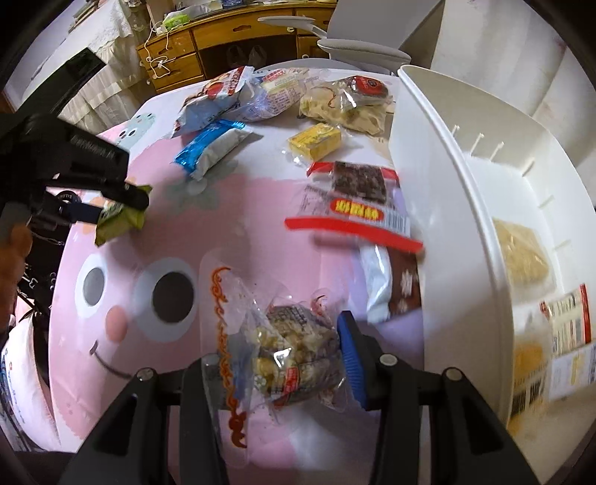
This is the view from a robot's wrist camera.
The range from the camera to the yellow packet at column 317, row 143 is 176 millimeters.
The white bin at column 447, row 194 lies at a distance from the blue packet at column 212, row 147 of about 194 millimeters.
The camera sees the green packet at column 119, row 221 at a depth of 144 millimeters.
